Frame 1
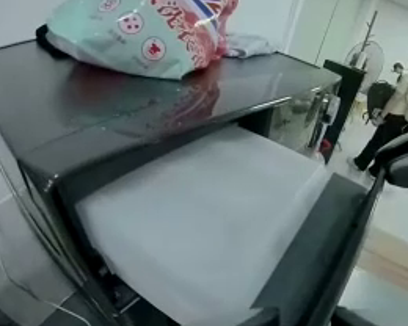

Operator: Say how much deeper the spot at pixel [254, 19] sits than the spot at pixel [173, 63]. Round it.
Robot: 45 inches
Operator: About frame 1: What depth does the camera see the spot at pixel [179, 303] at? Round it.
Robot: 5 inches
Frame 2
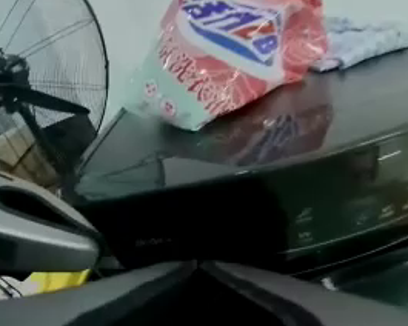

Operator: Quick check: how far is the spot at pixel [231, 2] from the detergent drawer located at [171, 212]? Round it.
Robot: 10 inches
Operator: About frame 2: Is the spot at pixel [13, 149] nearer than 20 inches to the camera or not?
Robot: No
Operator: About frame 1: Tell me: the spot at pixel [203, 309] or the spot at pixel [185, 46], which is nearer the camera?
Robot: The spot at pixel [203, 309]
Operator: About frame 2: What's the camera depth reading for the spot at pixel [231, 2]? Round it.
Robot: 10 inches
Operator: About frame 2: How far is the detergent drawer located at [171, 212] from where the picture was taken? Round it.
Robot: 7 inches
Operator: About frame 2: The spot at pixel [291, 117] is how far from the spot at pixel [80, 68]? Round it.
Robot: 26 inches
